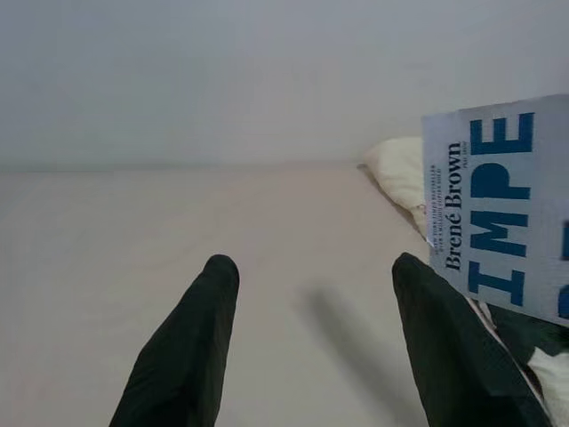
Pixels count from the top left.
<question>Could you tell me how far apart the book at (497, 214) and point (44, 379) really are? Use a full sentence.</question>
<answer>distance from the book at (497, 214) to point (44, 379) is roughly 51.6 centimetres</answer>
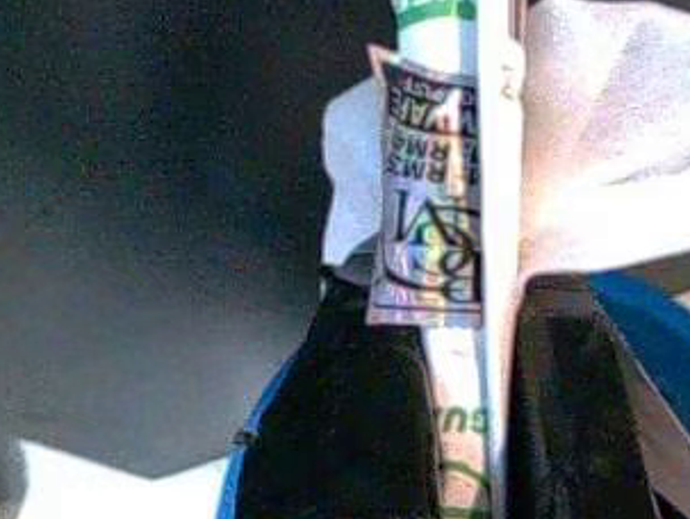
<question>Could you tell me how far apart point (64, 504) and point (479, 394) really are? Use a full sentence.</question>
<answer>distance from point (64, 504) to point (479, 394) is roughly 77.9 centimetres</answer>
